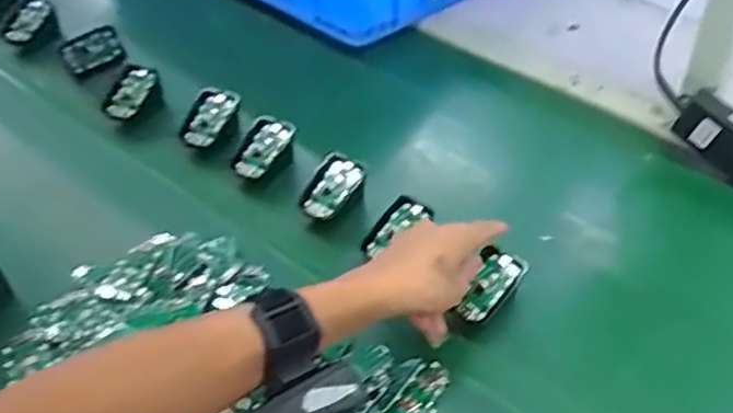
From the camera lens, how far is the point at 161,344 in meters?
0.373

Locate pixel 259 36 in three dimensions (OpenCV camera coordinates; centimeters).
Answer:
(-13.4, -22.3, 99.1)

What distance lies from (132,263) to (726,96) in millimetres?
687

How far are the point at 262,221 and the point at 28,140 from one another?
1.187 feet

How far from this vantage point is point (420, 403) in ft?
1.596

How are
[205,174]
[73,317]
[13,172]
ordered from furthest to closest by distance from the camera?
[13,172] > [205,174] > [73,317]

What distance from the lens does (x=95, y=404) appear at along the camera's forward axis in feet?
1.154

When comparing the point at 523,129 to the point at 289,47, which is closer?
the point at 523,129

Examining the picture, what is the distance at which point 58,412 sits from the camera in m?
0.349

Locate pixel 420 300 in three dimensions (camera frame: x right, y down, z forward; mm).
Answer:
(40, 67, 482)

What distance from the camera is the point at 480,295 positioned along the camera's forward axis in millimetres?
555

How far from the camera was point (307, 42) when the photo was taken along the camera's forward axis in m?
0.987

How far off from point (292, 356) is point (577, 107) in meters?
0.490

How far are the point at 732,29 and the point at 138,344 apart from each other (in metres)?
0.602

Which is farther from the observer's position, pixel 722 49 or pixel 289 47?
pixel 289 47

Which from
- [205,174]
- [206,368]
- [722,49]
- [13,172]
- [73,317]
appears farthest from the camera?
[13,172]

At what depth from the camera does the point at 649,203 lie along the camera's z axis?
2.395 ft

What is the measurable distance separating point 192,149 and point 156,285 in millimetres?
194

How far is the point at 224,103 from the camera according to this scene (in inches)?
29.87

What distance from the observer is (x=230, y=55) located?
1004 millimetres

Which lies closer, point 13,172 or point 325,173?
point 325,173

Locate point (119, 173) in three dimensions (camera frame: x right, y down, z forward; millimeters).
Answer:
(-263, -31, 824)

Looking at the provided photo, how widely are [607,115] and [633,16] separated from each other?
291 millimetres
